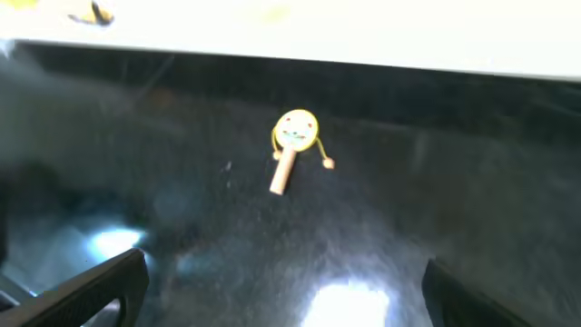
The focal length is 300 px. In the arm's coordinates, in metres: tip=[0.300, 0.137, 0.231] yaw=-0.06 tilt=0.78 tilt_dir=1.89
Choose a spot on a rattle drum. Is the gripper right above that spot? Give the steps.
Rattle drum: pixel (292, 144)
Going straight down, the gripper lands at: (364, 243)
Offset right in the image: about -0.074 m
Offset up in the image: about 0.106 m
Image right, in the arm's axes = (cos(yaw), sin(yaw)) = (cos(-0.06), sin(-0.06)) = (0.998, -0.060)
Image up, in the arm's axes = (-sin(yaw), cos(yaw)) = (0.060, 0.998)
Move = offset right * image right + offset up * image up = -0.074 * (0.998, -0.060) + 0.106 * (0.060, 0.998) = (-0.067, 0.110) m
Goal = tip + move = (0.300, 0.137) + (-0.067, 0.110) = (0.233, 0.247) m
Length of the move = sqrt((-0.067)^2 + 0.110^2) = 0.129 m
Lined up (within 0.02 m)? 0.129 >= 0.02, so no
